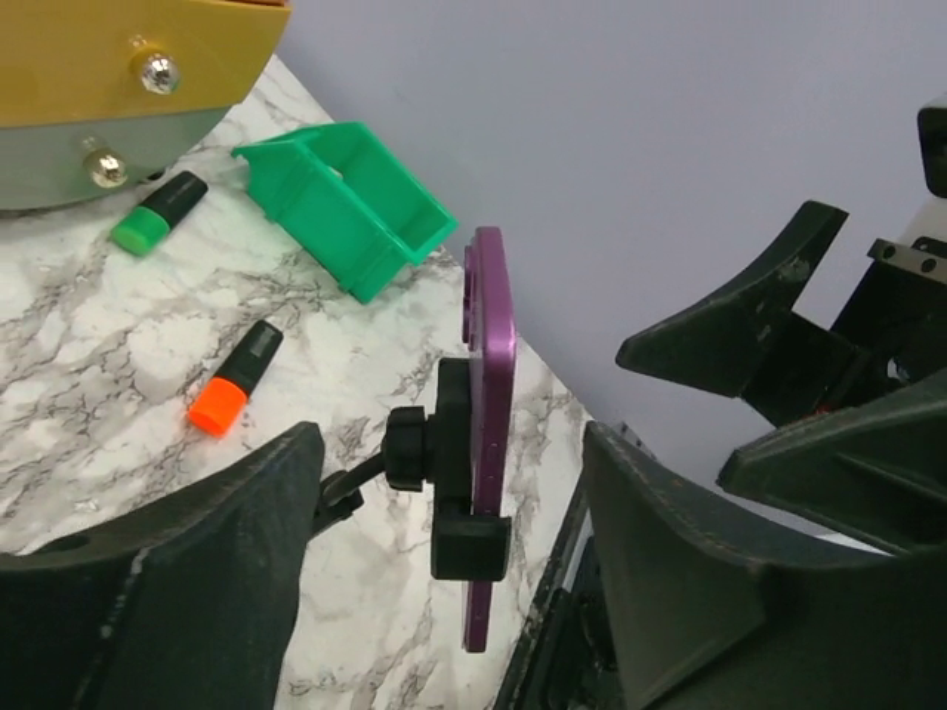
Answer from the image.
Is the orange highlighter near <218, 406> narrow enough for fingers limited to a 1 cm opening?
Nope.
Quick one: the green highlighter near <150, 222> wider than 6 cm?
Nope.
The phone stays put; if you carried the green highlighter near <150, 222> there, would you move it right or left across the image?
Right.
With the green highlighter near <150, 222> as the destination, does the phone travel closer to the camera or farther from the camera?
Farther.
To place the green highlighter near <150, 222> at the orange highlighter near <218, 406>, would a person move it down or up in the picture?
Down.
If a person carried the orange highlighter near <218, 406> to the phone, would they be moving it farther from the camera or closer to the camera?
Closer.
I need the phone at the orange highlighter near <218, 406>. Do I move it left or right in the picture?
Left.
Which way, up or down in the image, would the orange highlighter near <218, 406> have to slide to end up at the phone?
Up.
